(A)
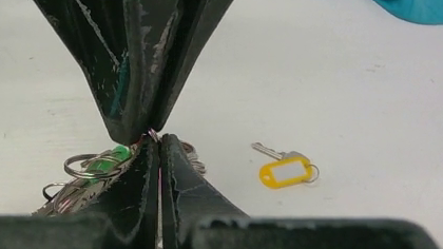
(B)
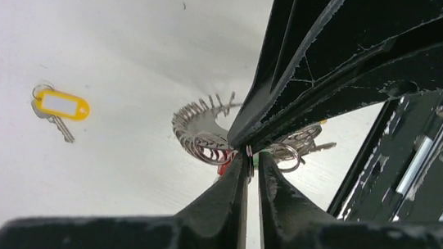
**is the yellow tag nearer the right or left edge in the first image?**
right

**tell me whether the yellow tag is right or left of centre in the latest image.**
left

